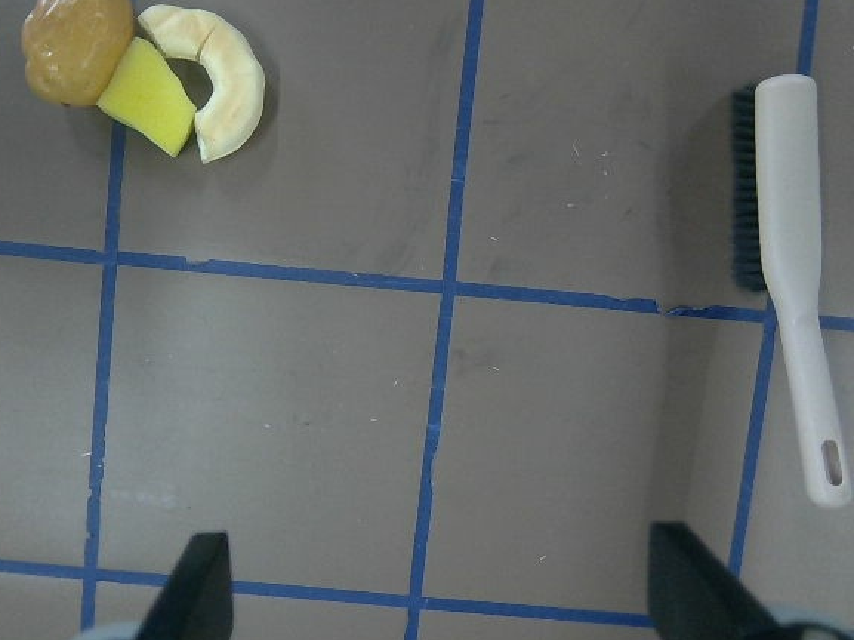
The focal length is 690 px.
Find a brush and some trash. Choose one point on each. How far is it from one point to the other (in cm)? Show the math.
Brush: pixel (794, 277), depth ≈ 43.8 cm
Trash: pixel (142, 79), depth ≈ 45.6 cm
Gap across the image ≈ 44.2 cm
Depth gap = 45.6 - 43.8 = 1.8 cm
Total distance = √(gap across the image² + depth gap²) = √(44.2² + 1.8²) = 44.2 cm
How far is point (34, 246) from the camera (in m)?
0.49
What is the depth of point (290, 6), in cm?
48.0
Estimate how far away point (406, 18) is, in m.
0.48
